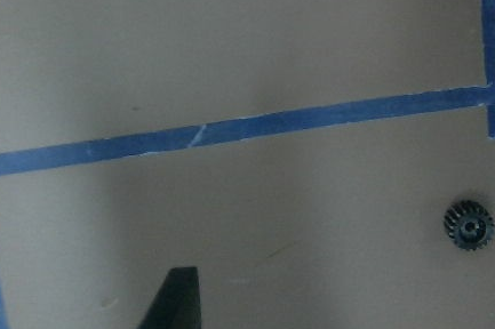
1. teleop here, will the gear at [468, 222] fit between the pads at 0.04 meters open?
Yes.
